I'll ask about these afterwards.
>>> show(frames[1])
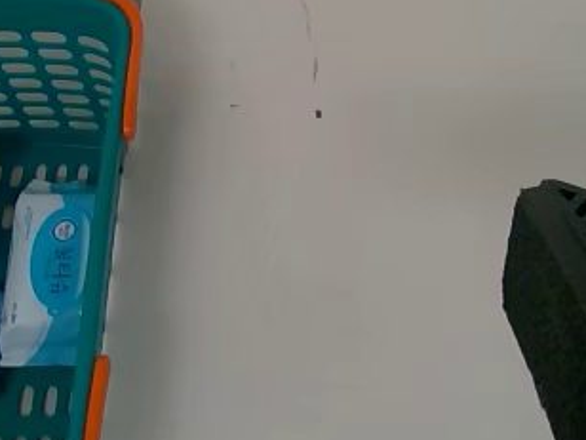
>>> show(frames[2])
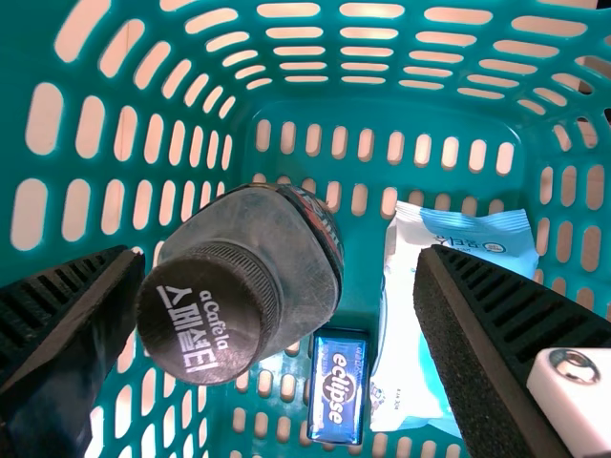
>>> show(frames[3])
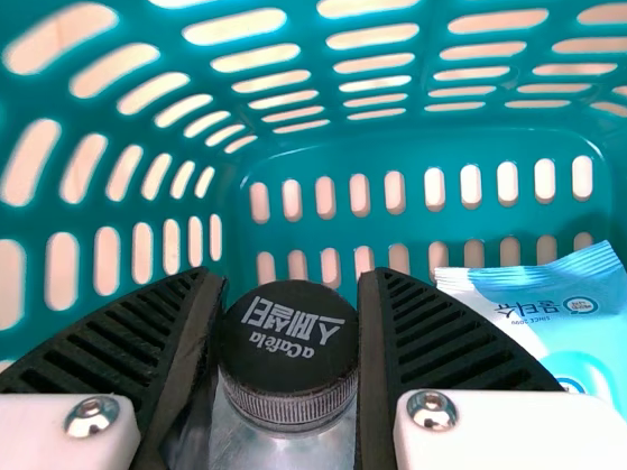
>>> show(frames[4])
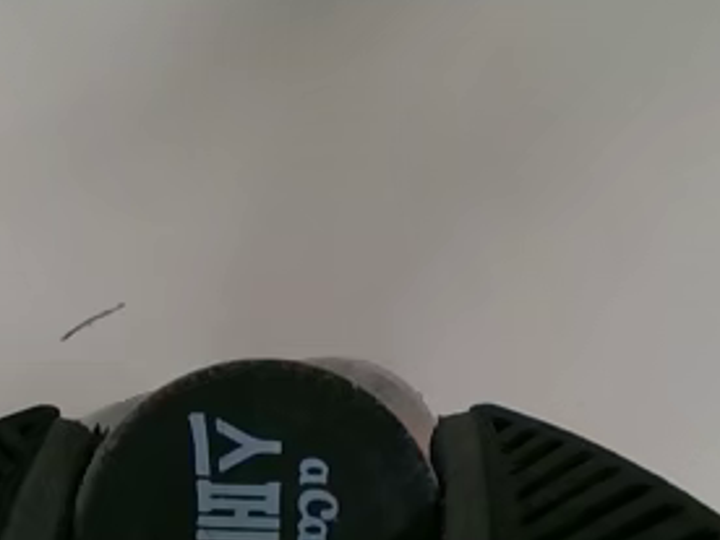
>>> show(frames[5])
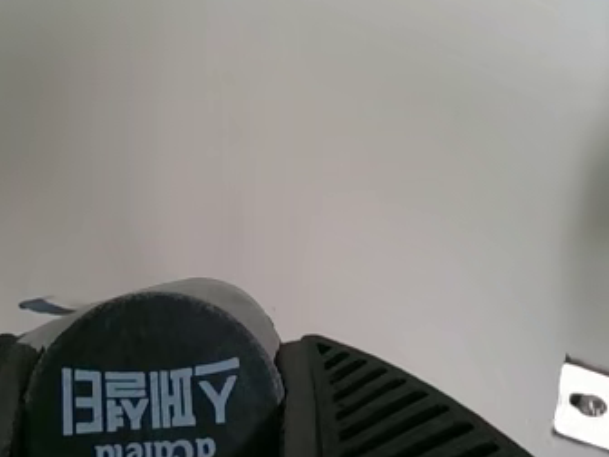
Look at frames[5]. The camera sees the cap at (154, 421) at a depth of 10.1 cm.
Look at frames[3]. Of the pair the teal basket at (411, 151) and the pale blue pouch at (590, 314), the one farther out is the teal basket.
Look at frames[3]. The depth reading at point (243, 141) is 20.1 cm.
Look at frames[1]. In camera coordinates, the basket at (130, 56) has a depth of 44.3 cm.
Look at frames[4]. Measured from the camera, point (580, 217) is 35.0 cm away.
